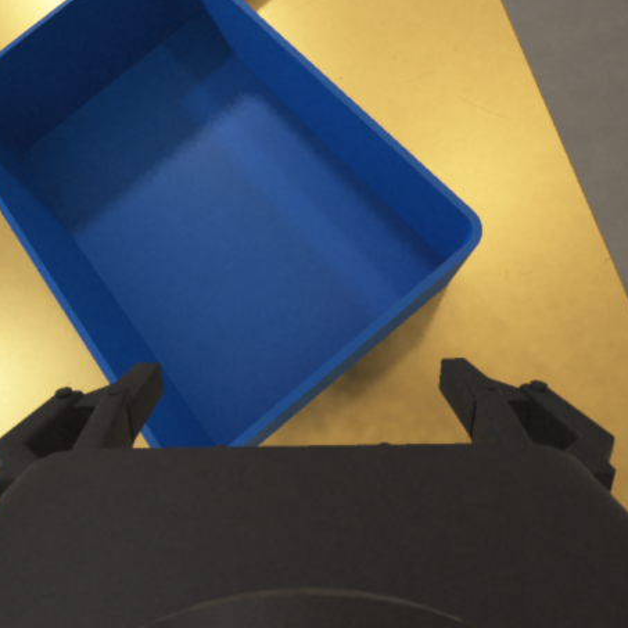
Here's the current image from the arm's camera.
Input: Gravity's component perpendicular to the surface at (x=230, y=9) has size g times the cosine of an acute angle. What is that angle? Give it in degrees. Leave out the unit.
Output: 89
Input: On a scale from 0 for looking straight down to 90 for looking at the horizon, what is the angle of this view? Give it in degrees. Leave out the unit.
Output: 13
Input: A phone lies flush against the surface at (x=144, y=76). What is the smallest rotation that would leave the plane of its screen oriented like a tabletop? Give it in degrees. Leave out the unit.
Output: 0
